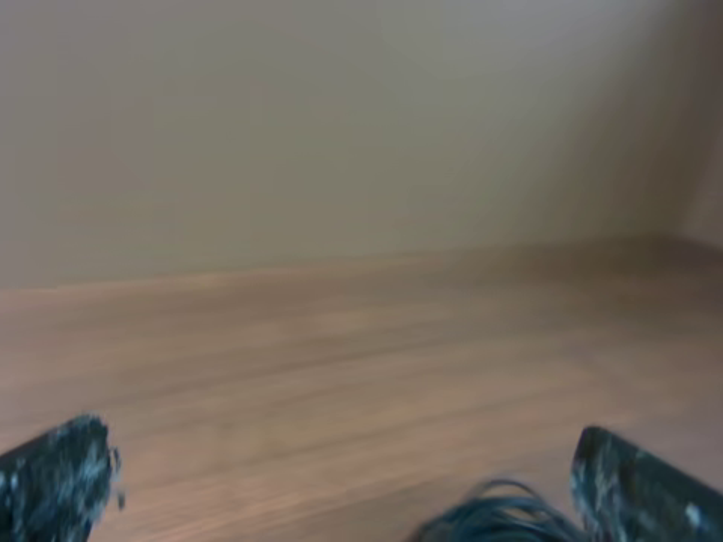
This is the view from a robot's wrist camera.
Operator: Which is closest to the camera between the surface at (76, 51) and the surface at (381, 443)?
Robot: surface at (381, 443)
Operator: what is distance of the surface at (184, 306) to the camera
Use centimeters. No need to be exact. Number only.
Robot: 54
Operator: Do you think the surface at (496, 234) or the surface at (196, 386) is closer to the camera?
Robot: surface at (196, 386)
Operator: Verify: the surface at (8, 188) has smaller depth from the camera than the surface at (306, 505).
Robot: no
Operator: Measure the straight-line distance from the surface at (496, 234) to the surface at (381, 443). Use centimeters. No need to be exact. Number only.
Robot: 51
